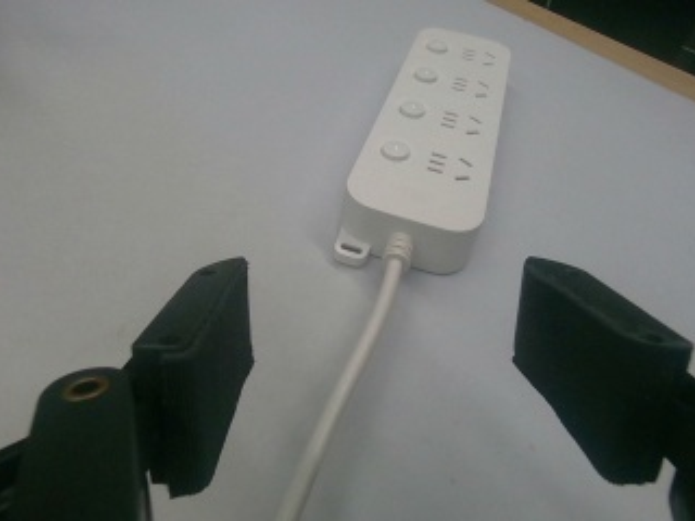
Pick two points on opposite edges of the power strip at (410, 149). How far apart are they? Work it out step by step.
Physical size ≈ 6.5 cm
Endpoints: (367, 141), (491, 166)
Size in the image = √((491 − 367)² + (166 − 141)²) = 126 px
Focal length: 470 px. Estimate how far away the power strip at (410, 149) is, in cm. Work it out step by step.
Depth = focal length × physical size ÷ size in the image = 470 × 6.5 ÷ 126 = 24.2 cm
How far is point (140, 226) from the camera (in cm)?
23.7
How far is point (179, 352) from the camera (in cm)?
6.9
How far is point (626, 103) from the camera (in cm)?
36.4
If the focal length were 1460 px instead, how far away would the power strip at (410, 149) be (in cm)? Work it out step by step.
Depth = focal length × physical size ÷ size in the image = 1460 × 6.5 ÷ 126 = 75.3 cm
